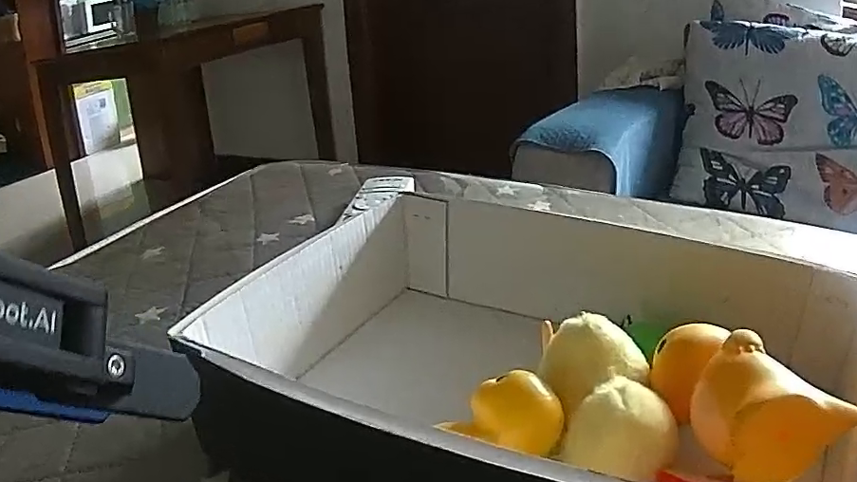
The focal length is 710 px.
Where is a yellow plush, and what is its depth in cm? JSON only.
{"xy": [620, 433], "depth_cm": 25.0}
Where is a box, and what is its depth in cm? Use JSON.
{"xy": [329, 364], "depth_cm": 38.4}
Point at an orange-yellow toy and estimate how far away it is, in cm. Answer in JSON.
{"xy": [756, 416], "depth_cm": 21.8}
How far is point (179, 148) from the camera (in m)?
2.80
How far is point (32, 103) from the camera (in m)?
3.55
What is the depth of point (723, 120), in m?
1.51
